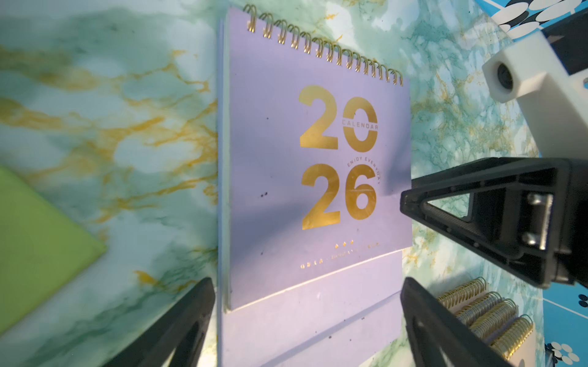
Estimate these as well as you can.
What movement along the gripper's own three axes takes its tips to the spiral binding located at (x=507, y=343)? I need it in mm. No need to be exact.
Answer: 197 millimetres to the right / 142 millimetres down / 45 millimetres forward
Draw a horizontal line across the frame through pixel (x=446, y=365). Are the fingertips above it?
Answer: yes
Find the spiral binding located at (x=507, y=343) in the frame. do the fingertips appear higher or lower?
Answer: higher
